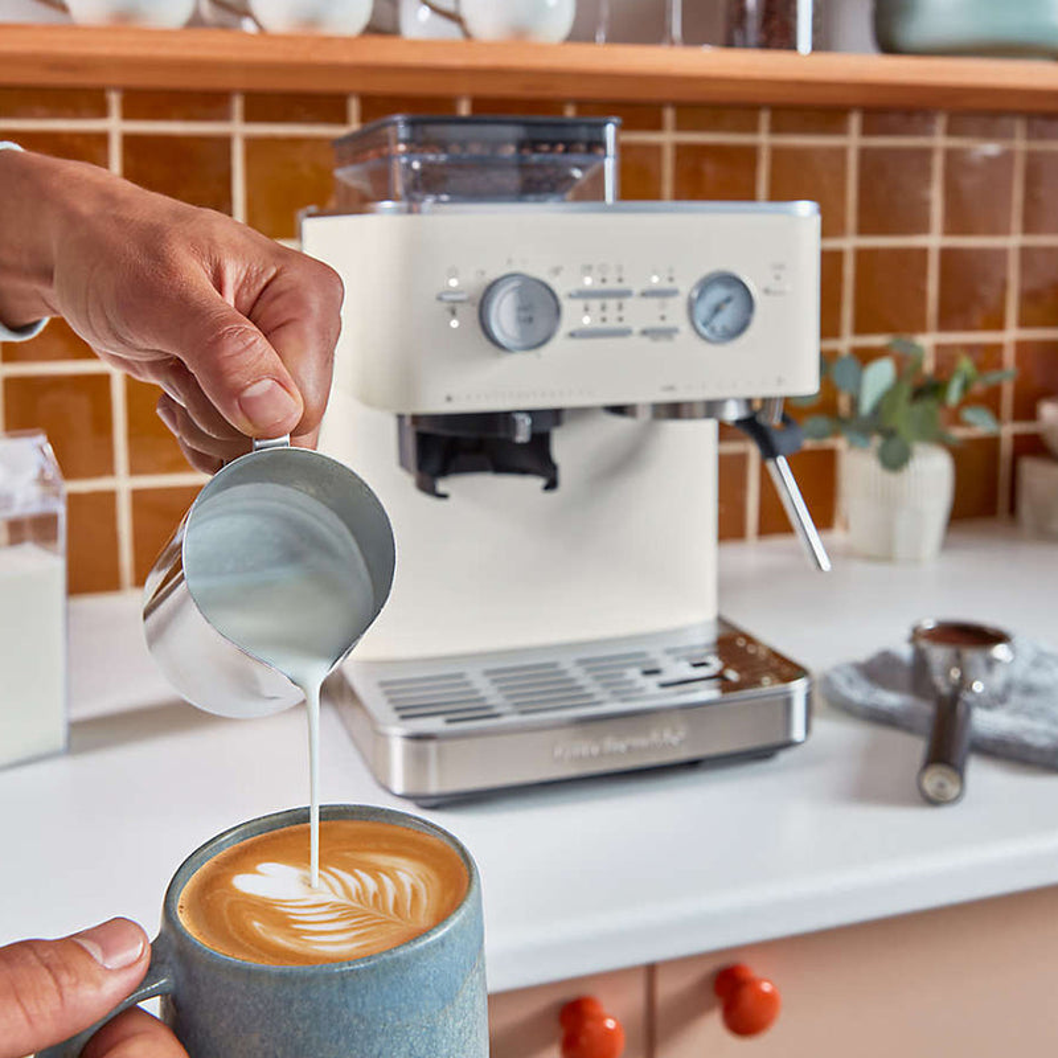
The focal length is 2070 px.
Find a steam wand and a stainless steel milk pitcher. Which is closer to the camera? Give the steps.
Steam wand: pixel (784, 475), depth ≈ 123.2 cm
Stainless steel milk pitcher: pixel (193, 630), depth ≈ 90.4 cm
Compare the depths: 90.4 < 123.2
Closer: stainless steel milk pitcher
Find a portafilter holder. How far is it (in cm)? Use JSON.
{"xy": [956, 694], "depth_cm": 119.3}
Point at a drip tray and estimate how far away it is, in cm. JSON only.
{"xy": [570, 712], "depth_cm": 116.8}
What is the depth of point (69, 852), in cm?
110.0
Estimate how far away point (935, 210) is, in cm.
174.8
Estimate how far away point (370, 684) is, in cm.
121.7
